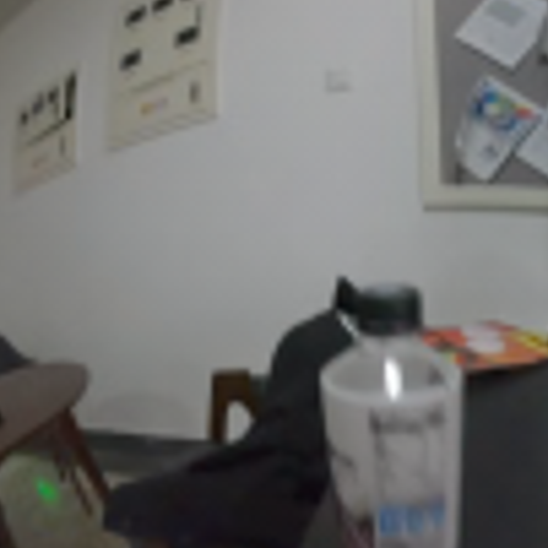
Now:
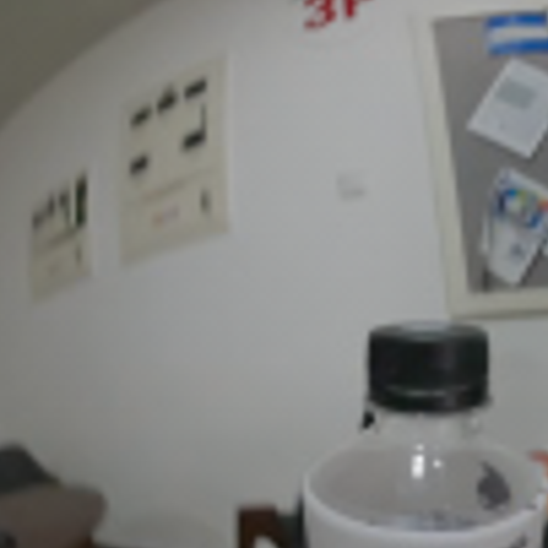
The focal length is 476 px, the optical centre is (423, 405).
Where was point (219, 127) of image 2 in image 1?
[214, 25]
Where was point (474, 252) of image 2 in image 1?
[449, 147]
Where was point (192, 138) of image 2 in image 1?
[186, 34]
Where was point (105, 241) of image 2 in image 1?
[92, 132]
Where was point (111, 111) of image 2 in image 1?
[104, 12]
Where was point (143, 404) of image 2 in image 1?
[120, 285]
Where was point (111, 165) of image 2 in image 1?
[102, 61]
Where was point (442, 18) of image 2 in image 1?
out of view
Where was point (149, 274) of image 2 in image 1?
[133, 160]
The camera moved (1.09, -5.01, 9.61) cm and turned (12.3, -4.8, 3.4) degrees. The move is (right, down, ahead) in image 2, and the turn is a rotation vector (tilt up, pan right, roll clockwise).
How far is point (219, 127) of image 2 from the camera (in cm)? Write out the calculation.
In image 1: (214, 25)
Lens distortion: too large to triangulate
Depth by eye ~ 133.9 cm
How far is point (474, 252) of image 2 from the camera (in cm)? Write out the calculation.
In image 1: (449, 147)
Lens distortion: too large to triangulate
Depth by eye ~ 130.8 cm
